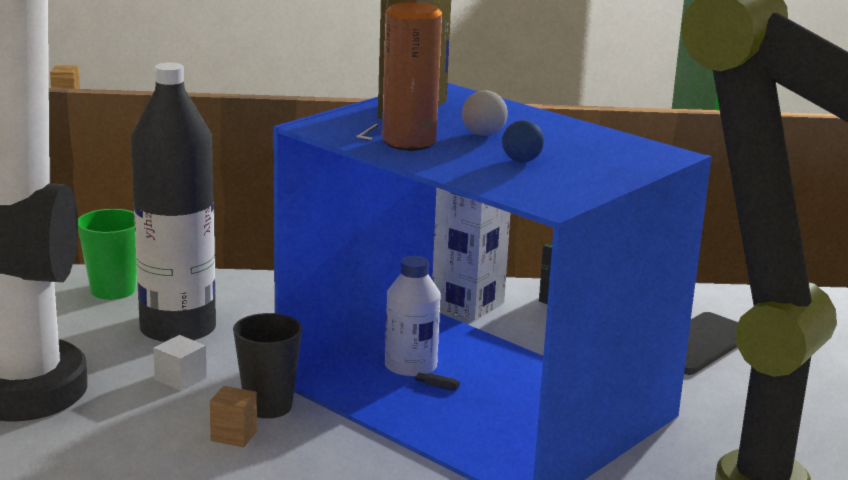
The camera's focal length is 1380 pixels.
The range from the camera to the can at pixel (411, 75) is 4.2 ft.
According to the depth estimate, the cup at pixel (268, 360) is 4.5 ft from the camera.
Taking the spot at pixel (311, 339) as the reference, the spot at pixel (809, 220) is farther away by 2.0 ft.
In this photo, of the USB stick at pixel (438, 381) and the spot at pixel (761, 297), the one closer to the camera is the spot at pixel (761, 297).
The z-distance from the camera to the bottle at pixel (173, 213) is 4.9 ft.
